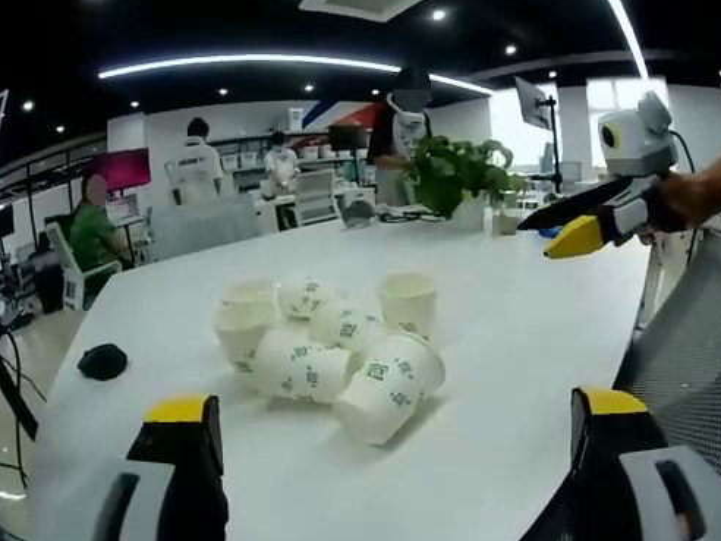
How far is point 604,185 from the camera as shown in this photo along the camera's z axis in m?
0.235

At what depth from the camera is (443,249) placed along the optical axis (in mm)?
750

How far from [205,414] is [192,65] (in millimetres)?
4885

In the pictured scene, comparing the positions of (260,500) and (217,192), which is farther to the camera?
(217,192)

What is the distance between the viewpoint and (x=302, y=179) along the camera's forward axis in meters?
3.028

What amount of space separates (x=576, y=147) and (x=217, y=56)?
5.844m

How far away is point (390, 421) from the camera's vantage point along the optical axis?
0.216m

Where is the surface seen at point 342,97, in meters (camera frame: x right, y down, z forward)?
(-0.456, -3.551, 5.696)

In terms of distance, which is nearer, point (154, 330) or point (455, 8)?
point (154, 330)

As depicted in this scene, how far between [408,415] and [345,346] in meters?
0.108

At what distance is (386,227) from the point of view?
108.6 cm

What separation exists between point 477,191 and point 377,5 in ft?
8.190

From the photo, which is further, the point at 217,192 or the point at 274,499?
the point at 217,192

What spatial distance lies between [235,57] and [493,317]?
161.93 inches

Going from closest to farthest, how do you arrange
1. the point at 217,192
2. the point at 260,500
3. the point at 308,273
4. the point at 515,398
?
the point at 260,500, the point at 515,398, the point at 308,273, the point at 217,192

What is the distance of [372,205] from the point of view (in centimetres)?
126.9

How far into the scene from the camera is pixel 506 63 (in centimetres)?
413.3

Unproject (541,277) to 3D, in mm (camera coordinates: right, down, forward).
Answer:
(334, 18, 505)

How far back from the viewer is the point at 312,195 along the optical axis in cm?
312.3

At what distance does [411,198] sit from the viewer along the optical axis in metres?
1.730

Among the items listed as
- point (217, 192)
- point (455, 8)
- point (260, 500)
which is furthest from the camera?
point (455, 8)

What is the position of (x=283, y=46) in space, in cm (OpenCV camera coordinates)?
(-111.2, -291.0, 321.8)

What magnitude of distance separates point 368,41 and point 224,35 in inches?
78.68
